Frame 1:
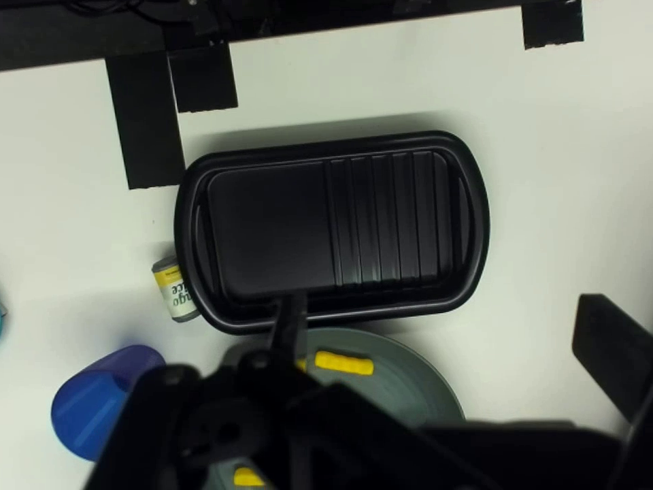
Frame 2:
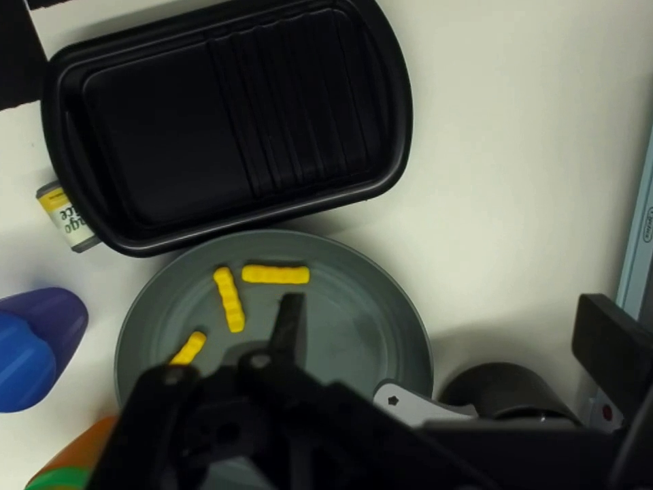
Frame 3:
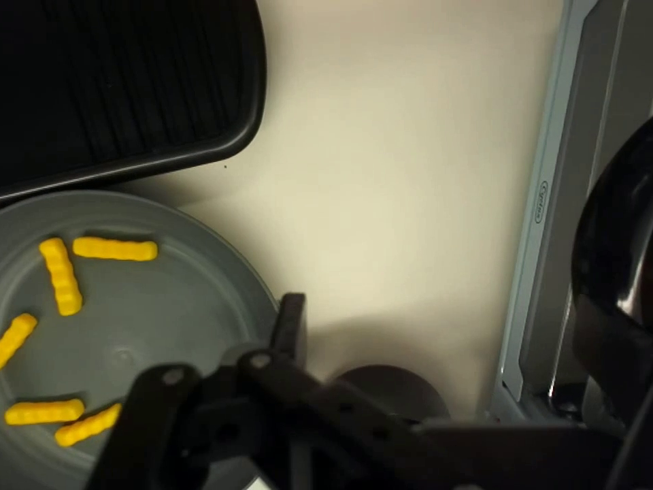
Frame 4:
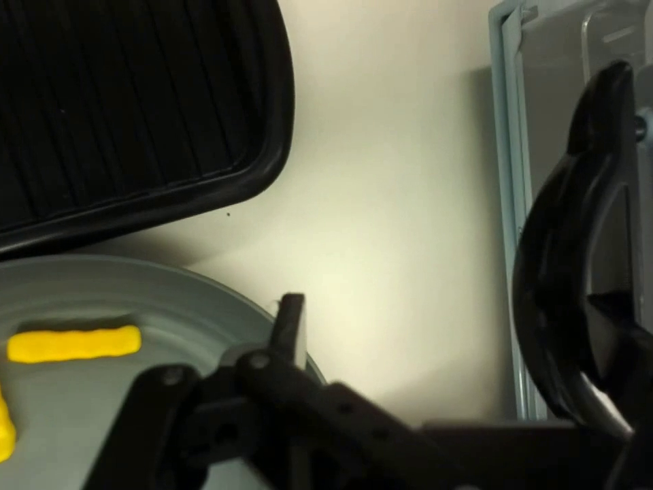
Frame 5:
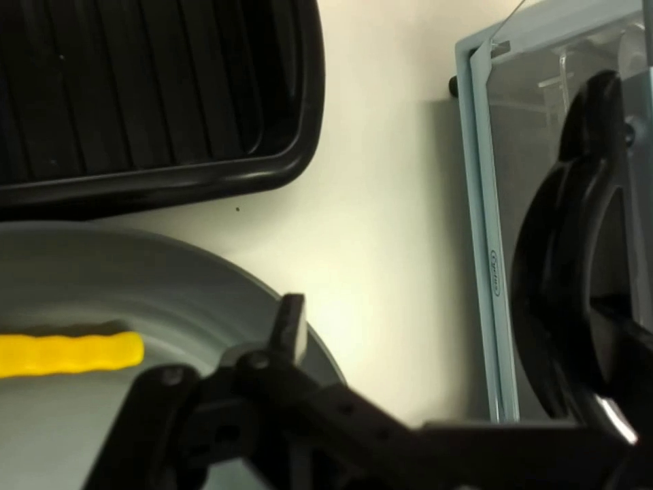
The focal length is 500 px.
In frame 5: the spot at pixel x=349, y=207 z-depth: 280 millimetres
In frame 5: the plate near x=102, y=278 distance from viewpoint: 177 millimetres
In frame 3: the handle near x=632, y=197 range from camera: 168 millimetres
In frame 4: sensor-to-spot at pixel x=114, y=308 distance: 244 millimetres
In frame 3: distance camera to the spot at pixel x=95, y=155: 346 millimetres
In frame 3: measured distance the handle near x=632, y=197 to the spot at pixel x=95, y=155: 320 millimetres
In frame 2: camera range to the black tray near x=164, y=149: 391 millimetres
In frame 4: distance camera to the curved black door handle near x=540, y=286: 149 millimetres
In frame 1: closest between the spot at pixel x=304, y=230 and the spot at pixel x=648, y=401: The spot at pixel x=648, y=401
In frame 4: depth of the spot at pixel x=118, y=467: 85 millimetres
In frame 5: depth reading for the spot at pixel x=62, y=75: 194 millimetres
